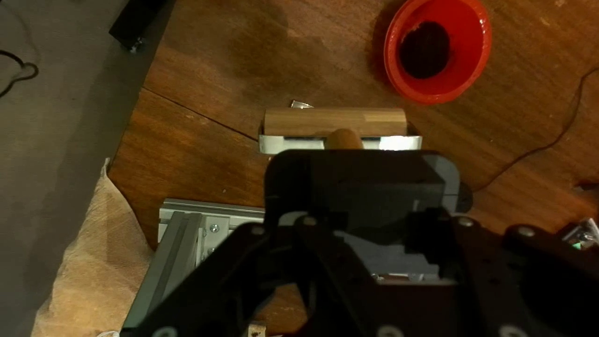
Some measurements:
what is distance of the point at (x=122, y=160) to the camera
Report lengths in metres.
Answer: 0.500 m
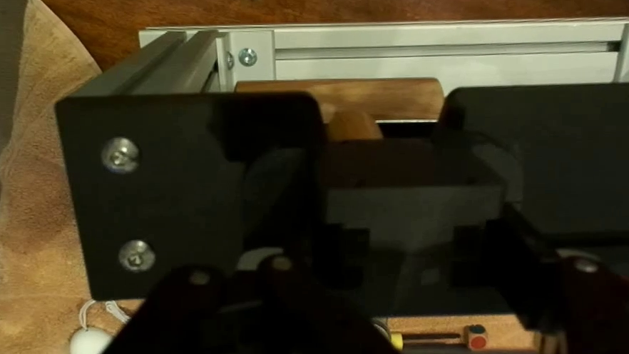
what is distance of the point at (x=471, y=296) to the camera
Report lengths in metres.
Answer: 0.157 m
